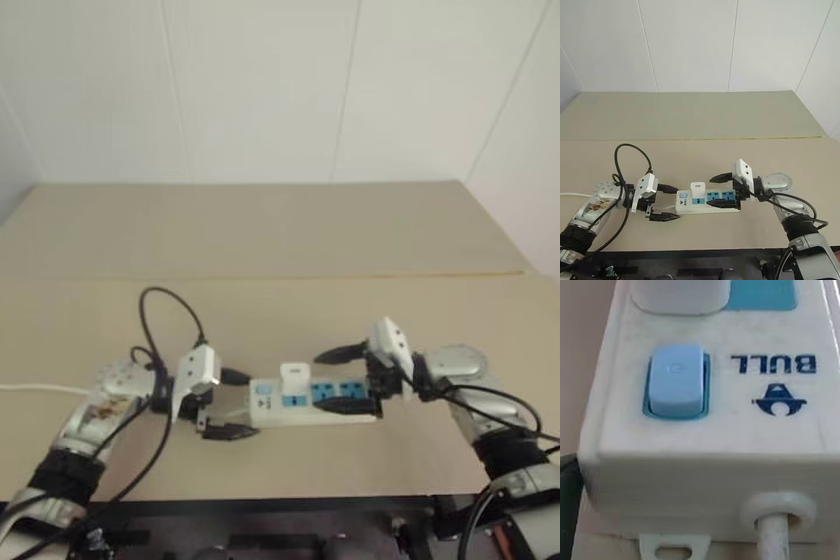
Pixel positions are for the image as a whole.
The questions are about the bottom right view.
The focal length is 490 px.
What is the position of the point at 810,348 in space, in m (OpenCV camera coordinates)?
(0.023, -0.015, 0.104)

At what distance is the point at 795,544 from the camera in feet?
0.370

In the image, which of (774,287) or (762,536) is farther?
(774,287)

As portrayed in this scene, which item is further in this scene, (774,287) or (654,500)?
(774,287)

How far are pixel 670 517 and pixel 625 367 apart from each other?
3.2 centimetres

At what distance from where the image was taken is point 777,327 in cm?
10.8

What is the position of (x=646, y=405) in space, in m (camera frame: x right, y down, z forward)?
(-0.010, -0.003, 0.093)

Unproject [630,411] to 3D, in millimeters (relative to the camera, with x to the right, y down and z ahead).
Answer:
(-13, -2, 92)

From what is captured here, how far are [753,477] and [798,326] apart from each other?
0.125 ft

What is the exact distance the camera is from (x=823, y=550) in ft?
0.365

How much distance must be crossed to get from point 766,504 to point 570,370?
0.079m

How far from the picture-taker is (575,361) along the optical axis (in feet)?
0.484

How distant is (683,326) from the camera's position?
10.8 cm

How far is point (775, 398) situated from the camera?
0.094 meters

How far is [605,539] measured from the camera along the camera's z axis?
11.2 cm

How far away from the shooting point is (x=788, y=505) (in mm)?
93

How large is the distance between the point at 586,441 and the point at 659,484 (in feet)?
0.051

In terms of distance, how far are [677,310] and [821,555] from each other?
0.064m

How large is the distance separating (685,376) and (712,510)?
2.7 cm

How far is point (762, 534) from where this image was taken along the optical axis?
96 mm
